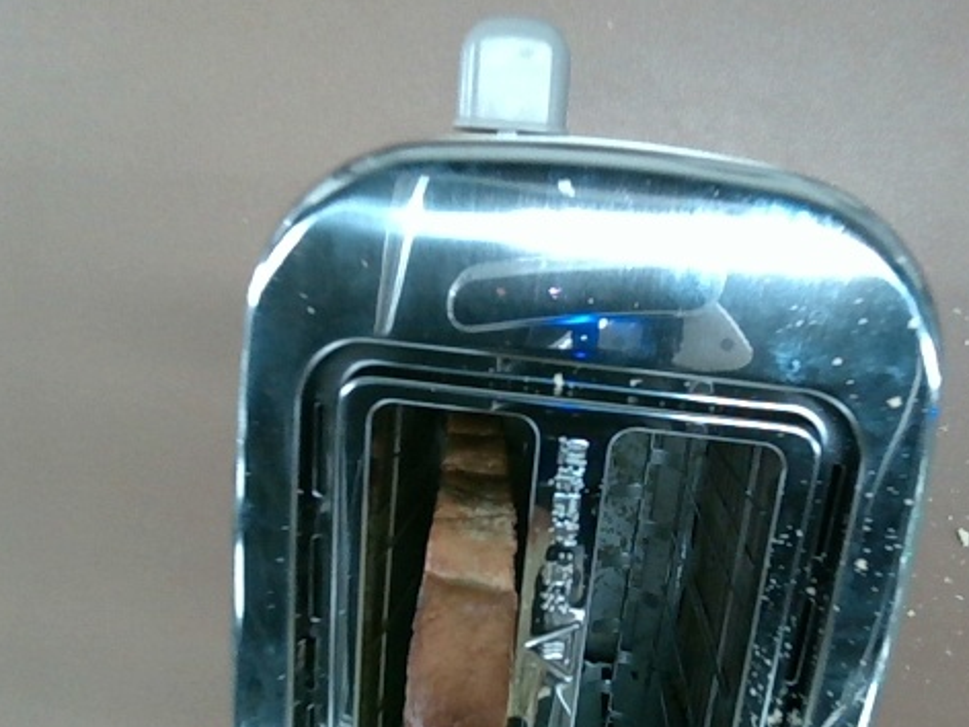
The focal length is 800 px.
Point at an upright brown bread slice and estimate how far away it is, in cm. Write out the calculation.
Location: (460, 639)
Edges: (407, 677), (509, 689)
Apparent span = √((509 − 407)² + (689 − 677)²) = 103 px
Physical span ≈ 1.9 cm
Depth = focal length × physical span ÷ apparent span = 800 × 1.9 ÷ 103 = 14.8 cm
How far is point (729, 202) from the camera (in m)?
0.152
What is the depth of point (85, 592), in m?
0.401
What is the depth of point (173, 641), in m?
0.403
